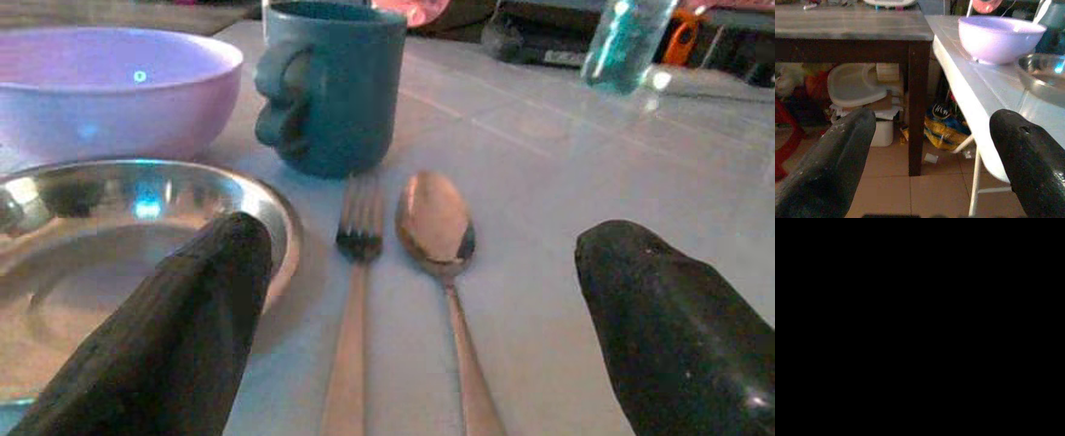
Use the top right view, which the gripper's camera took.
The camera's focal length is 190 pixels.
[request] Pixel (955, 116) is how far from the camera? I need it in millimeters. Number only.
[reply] 945
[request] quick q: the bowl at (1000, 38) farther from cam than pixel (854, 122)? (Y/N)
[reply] Y.
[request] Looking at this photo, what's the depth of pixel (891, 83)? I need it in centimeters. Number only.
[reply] 107.6
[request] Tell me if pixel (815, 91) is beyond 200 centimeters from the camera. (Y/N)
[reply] N.
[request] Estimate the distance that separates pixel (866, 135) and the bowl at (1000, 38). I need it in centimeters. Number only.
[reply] 26.3
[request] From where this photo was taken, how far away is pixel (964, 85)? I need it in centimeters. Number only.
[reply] 28.1
